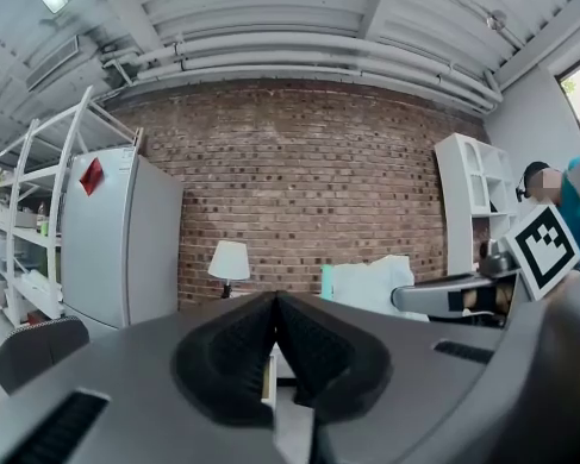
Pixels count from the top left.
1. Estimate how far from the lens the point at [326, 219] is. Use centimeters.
It's 129.9 cm away.
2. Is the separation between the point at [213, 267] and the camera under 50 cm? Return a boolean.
False
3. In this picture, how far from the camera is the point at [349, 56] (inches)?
The depth is 41.9 in.
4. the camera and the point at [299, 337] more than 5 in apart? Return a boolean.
False
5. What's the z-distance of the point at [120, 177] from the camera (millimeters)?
The depth is 590 mm.
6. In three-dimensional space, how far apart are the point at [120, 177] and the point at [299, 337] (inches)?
Around 37.9 in.
